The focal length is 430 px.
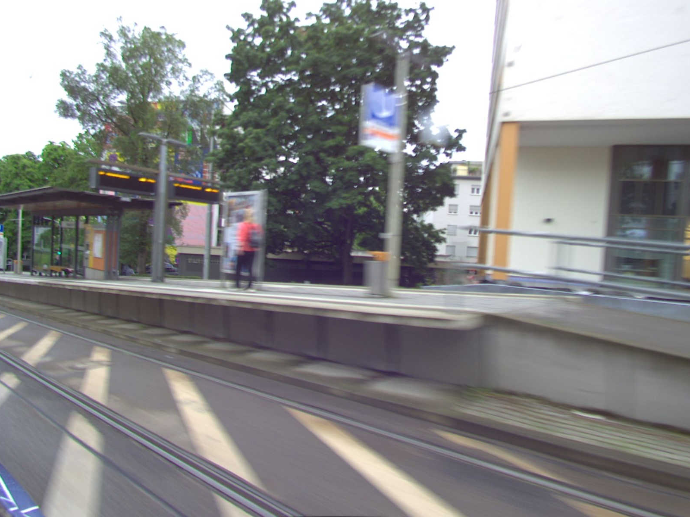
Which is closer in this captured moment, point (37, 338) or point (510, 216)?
point (37, 338)

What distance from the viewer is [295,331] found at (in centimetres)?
593

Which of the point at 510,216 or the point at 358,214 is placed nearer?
the point at 510,216

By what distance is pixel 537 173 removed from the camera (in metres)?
16.9

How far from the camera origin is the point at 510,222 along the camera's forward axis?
1438 centimetres

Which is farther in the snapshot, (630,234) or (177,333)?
(630,234)

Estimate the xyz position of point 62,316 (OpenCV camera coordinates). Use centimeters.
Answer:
(-901, 182, 1357)

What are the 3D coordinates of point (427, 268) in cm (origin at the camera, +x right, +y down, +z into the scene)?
(538, 61, 2836)

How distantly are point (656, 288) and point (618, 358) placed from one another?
55.2ft

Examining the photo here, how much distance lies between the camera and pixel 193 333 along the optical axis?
8.36 m

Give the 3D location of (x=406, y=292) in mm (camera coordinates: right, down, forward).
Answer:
(4822, 2581, 33956)

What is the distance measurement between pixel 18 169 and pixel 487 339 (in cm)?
7065

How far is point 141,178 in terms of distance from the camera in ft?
95.4

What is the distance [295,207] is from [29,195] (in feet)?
157

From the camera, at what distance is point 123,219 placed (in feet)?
46.4

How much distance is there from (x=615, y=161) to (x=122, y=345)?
17.4 metres

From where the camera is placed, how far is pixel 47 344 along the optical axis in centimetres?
1115

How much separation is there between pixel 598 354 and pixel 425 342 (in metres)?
1.75

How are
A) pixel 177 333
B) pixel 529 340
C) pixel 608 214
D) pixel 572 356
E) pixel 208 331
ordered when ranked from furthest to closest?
pixel 608 214
pixel 177 333
pixel 208 331
pixel 529 340
pixel 572 356

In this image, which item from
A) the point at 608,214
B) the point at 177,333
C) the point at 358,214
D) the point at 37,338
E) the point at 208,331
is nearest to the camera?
the point at 208,331

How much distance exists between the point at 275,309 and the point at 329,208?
11485 millimetres

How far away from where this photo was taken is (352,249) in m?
28.0

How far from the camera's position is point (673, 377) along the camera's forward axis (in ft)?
12.9
